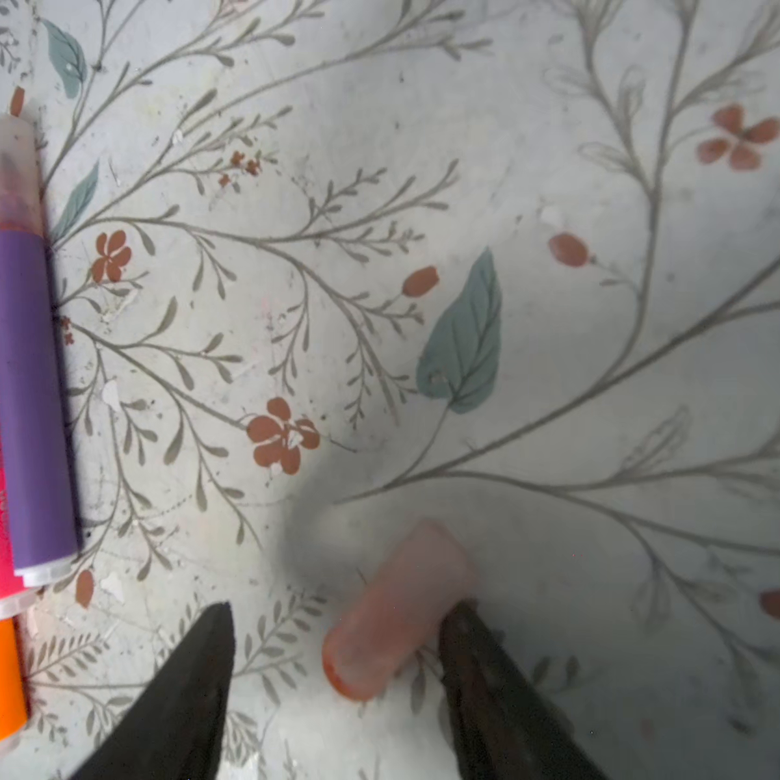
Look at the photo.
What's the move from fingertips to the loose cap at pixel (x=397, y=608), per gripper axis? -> Right 1.4 cm, up 0.2 cm and forward 0.3 cm
